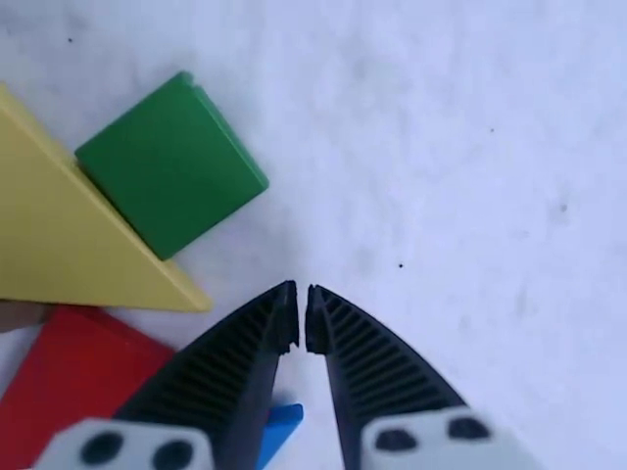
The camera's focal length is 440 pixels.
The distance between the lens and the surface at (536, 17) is 4.6 inches.
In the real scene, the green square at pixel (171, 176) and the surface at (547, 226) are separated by 4.2 inches, point to point.
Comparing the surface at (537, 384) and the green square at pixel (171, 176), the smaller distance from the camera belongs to the green square at pixel (171, 176).
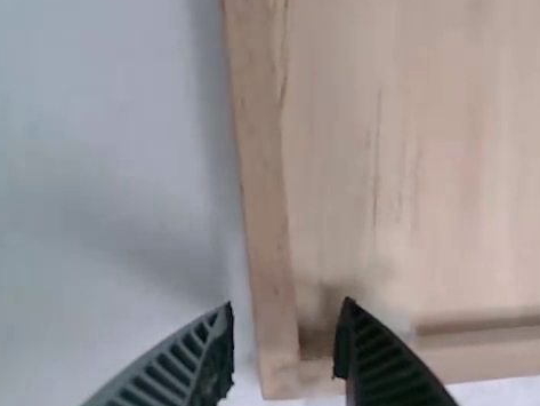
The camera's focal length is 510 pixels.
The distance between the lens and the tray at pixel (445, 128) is 4.9 inches.
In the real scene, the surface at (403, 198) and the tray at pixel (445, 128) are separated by 0.7 inches, point to point.
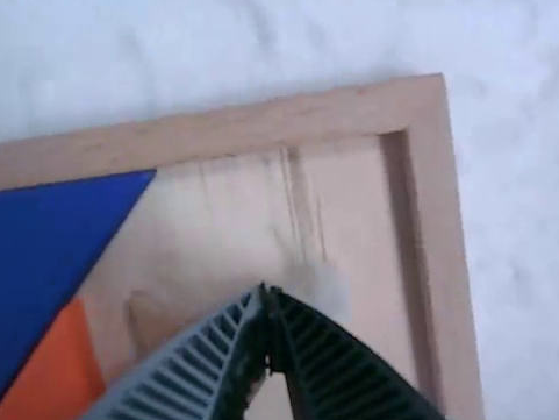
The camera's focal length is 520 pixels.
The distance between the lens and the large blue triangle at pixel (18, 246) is 4.4 inches.
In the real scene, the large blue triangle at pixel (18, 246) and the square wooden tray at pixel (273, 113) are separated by 2.4 inches, point to point.
